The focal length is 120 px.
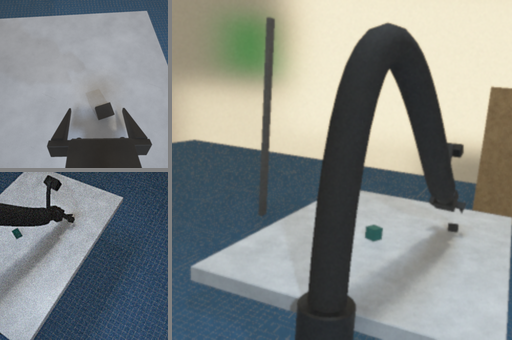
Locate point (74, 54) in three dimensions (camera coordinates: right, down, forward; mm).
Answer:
(-18, -59, 232)

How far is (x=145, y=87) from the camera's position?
20.1 cm

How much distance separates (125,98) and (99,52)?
0.103 metres

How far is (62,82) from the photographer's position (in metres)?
0.213

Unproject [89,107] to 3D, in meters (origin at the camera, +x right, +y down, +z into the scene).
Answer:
(0.009, 0.039, 0.194)

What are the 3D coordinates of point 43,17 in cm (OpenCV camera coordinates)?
(-9.1, -15.0, 27.1)

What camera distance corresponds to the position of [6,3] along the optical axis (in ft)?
4.664

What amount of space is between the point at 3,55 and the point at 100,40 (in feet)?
0.627

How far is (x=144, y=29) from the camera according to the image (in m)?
0.247

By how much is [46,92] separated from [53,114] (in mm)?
40

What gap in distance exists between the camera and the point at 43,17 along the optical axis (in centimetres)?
27.1

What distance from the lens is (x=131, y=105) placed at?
0.626 feet

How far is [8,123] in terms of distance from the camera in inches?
7.56

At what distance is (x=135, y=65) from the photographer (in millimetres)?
217

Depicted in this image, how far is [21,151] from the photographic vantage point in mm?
177
